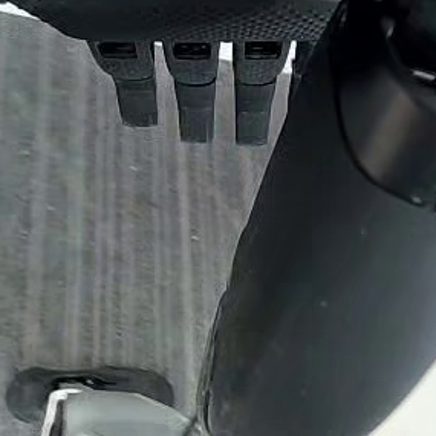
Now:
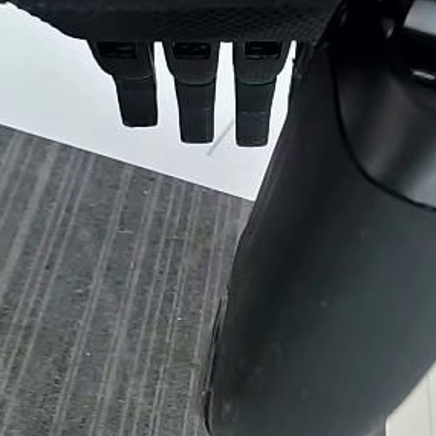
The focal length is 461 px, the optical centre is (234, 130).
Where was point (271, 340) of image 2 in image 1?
on the gripper
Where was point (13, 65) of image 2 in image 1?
out of view
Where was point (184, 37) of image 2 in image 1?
on the gripper
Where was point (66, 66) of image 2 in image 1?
out of view
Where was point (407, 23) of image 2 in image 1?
on the gripper
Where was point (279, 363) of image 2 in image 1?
on the gripper
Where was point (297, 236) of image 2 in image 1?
on the gripper
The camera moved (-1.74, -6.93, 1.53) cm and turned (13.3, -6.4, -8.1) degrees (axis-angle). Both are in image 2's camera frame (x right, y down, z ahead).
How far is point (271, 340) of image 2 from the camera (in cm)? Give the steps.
Same point in image 1: it moves with the camera, so can't triangulate
Depth by eye ≈ 6.4 cm
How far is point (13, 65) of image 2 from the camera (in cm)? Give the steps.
Same point in image 1: out of view, so can't triangulate
Depth by eye ≈ 54.9 cm
